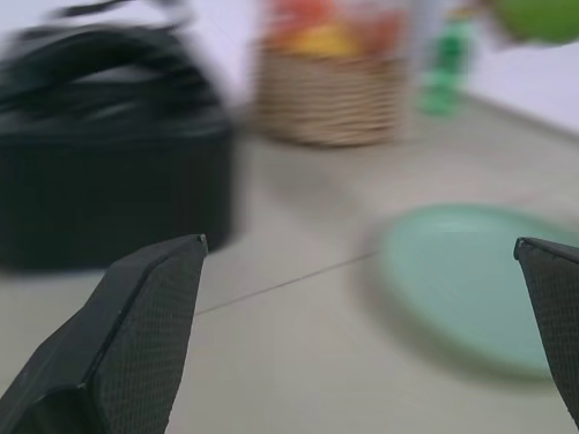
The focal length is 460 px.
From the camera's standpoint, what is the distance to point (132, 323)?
0.221 ft

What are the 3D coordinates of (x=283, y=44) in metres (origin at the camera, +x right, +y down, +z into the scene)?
(-0.006, -0.199, 0.523)

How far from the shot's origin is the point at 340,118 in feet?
1.837

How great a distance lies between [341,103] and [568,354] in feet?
1.644

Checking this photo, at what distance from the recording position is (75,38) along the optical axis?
33.2cm

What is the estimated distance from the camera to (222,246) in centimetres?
36.6

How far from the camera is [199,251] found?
0.324 feet

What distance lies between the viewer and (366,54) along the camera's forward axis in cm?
53.3

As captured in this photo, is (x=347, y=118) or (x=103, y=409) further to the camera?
(x=347, y=118)

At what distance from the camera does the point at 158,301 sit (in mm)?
77

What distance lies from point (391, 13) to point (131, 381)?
21.56 inches

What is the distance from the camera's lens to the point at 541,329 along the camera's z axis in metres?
0.089

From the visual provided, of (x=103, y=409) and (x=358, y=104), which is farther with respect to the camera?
(x=358, y=104)

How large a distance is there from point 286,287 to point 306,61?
0.307 meters

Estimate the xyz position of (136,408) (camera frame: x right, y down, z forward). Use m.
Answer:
(-0.022, 0.028, 0.068)

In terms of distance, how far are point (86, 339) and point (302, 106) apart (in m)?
0.513

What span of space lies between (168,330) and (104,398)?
0.021m

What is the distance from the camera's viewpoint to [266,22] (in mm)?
522

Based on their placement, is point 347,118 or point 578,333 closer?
point 578,333

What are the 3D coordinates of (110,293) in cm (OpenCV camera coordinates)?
(-2.7, 1.2, 7.1)
